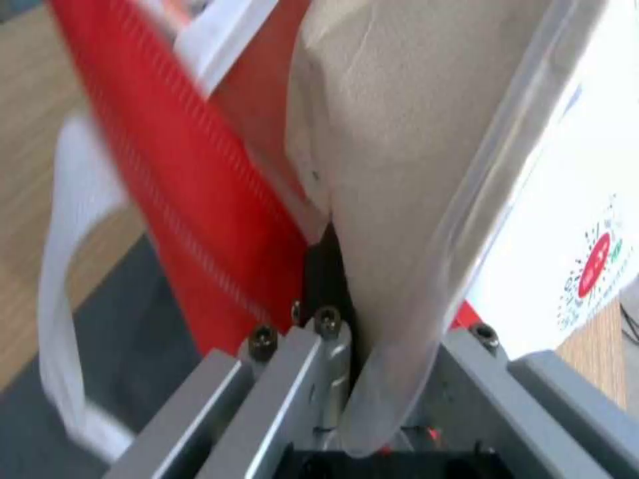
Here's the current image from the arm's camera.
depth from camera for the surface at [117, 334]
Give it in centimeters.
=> about 21.4 cm
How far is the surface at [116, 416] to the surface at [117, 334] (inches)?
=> about 1.6 in
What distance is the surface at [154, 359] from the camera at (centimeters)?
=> about 21.3 cm
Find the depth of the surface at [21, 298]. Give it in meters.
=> about 0.211 m
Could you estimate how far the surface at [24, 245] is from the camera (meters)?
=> about 0.225 m
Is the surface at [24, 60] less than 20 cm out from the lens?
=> nope
